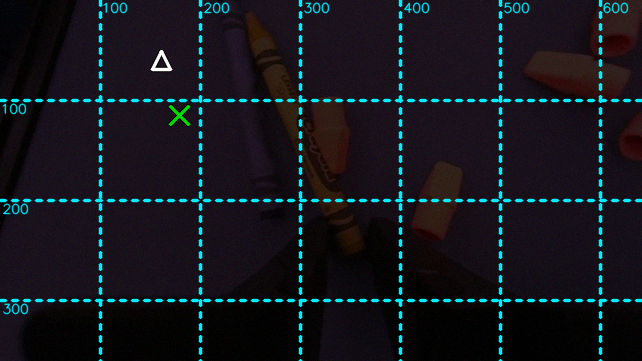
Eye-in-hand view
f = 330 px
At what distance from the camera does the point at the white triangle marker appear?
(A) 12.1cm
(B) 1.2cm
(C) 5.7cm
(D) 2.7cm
(A) 12.1cm
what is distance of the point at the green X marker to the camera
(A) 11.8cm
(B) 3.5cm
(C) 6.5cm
(A) 11.8cm
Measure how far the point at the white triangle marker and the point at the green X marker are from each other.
2.3cm
